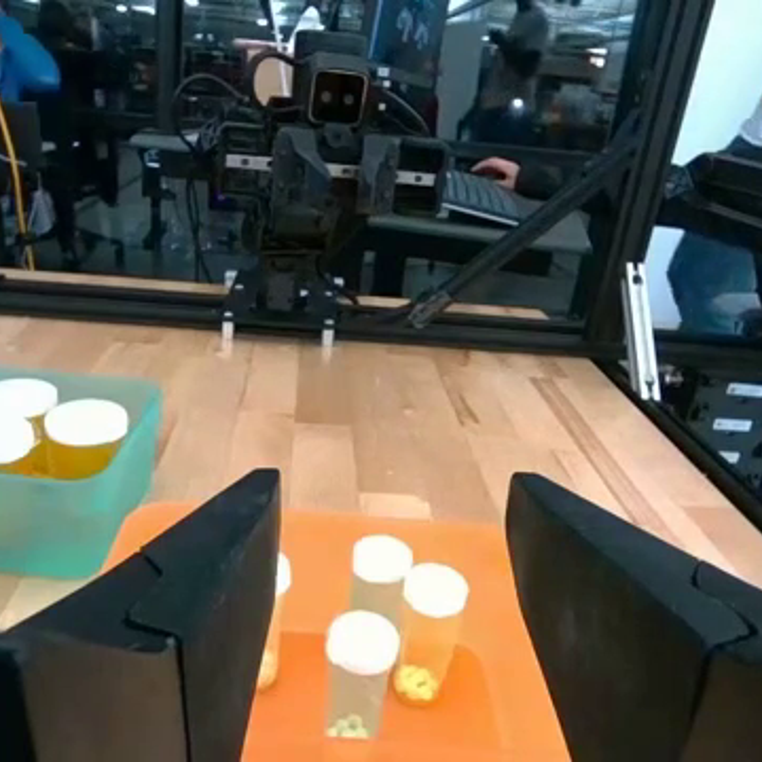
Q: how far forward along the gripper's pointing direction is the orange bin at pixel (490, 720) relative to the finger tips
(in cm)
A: 14.5 centimetres from the fingertips.
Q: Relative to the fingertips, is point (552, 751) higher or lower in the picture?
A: Point (552, 751) is lower in the picture.
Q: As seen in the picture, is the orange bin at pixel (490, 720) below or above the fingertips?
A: In the picture, the orange bin at pixel (490, 720) is below the fingertips.
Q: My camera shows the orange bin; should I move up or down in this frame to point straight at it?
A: Down.
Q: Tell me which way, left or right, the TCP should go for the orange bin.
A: The orange bin? right.
